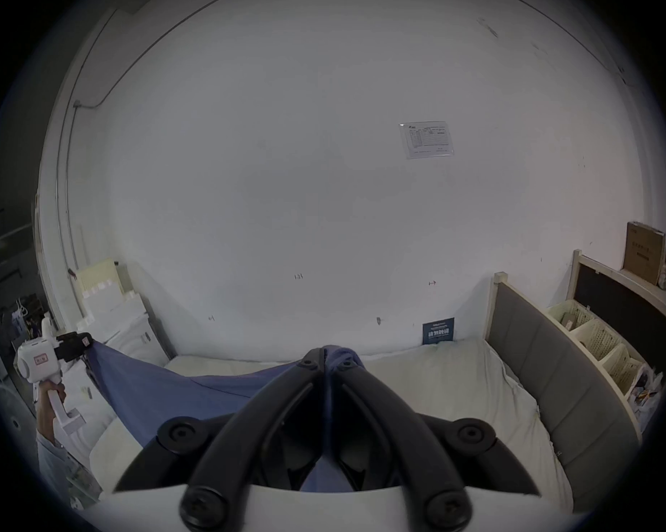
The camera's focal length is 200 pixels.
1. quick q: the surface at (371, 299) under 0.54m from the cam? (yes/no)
no
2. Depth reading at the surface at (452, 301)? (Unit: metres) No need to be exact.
0.90
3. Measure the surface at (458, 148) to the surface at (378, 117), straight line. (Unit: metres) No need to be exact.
0.39
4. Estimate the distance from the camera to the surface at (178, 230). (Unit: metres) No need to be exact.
0.90
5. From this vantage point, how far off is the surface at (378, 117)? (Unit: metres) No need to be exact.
0.70
